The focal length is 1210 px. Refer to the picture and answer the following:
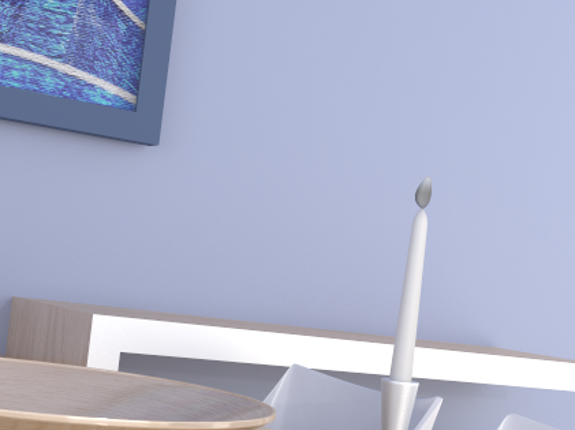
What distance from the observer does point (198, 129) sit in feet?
8.87

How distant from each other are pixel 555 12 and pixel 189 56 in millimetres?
1069

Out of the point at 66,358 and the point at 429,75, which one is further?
the point at 429,75

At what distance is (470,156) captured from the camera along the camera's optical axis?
309 centimetres

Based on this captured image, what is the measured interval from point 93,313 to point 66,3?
70 cm

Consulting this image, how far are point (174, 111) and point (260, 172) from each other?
0.25m

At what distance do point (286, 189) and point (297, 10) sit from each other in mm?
410

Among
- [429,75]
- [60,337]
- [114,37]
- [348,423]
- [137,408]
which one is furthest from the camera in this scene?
[429,75]

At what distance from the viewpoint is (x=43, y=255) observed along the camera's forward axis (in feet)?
8.28

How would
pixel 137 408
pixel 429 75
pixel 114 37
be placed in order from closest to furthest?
pixel 137 408 → pixel 114 37 → pixel 429 75

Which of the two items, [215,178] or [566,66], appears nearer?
[215,178]

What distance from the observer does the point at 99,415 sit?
134 cm

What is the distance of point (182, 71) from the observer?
2681mm

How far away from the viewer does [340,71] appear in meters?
2.89

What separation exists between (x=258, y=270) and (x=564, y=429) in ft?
3.45

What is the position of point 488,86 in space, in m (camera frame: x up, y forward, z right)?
(0.32, 3.11, 0.51)

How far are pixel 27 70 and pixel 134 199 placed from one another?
1.21 ft

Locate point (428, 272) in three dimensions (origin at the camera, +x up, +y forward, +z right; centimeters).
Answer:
(-14, 303, 35)

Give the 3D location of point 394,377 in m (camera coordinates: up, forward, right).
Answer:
(-0.18, 1.31, 0.12)

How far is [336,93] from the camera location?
2882 mm

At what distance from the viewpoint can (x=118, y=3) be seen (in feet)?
8.31

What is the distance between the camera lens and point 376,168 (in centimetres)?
294

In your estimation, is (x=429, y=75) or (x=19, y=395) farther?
(x=429, y=75)
